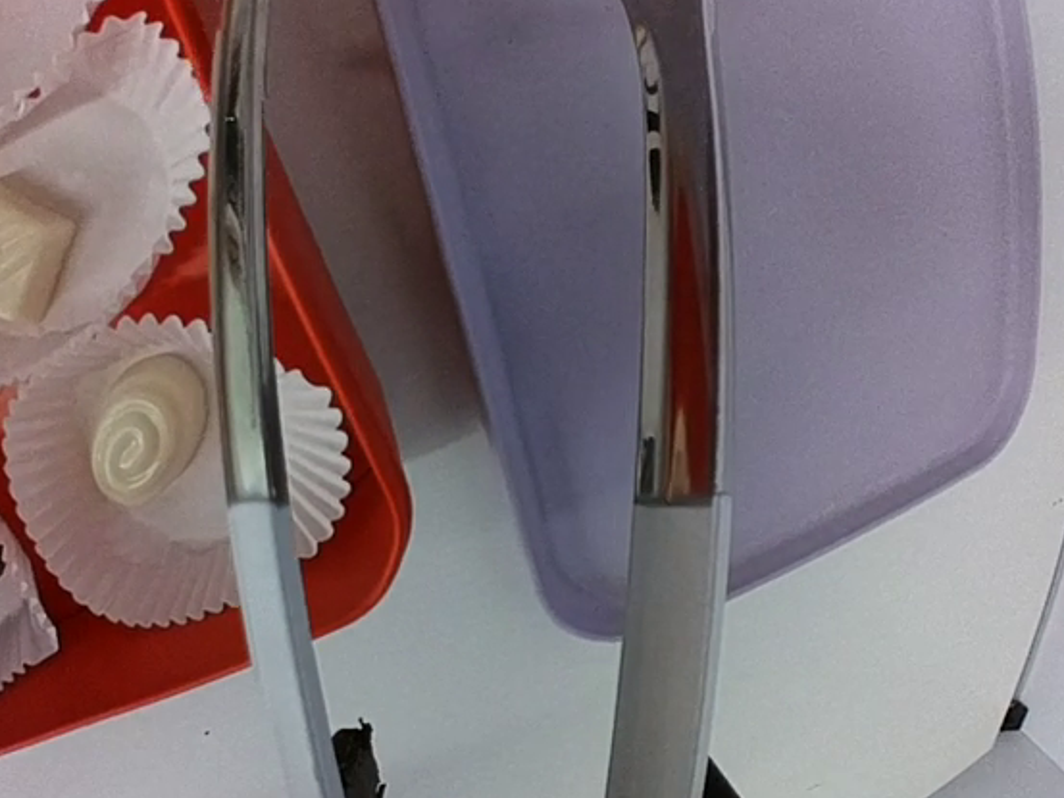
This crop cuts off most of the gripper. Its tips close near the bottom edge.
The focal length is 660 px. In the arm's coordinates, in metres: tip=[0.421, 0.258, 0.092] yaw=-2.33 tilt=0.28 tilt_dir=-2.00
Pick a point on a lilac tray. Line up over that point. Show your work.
Lilac tray: pixel (884, 175)
Spot straight below the gripper: (412, 498)
Error right in the image ≈ 0.149 m
Error up in the image ≈ 0.089 m
Image right, in the arm's axes = (cos(yaw), sin(yaw)) = (cos(-2.33), sin(-2.33)) = (-0.688, -0.725)
Image up, in the arm's axes = (-sin(yaw), cos(yaw)) = (0.725, -0.688)
Move = error right × image right + error up × image up = 0.149 × (-0.688, -0.725) + 0.089 × (0.725, -0.688) = (-0.038, -0.169) m
New position = tip + move = (0.421, 0.258) + (-0.038, -0.169) = (0.383, 0.089) m
Length of the move = √((-0.038)² + (-0.169)²) = 0.173 m
Already lined up (within 0.02 m)? 0.173 ≥ 0.02, so no
